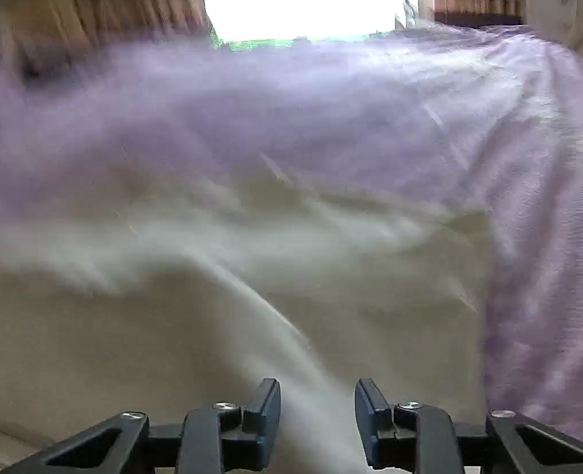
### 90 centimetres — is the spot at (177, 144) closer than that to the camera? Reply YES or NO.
YES

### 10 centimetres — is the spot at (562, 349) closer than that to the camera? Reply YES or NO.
NO

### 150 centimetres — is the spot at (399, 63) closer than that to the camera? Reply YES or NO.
YES

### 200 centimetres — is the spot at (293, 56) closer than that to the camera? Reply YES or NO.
YES

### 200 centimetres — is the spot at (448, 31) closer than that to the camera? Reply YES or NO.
YES

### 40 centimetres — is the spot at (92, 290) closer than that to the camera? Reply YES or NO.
YES

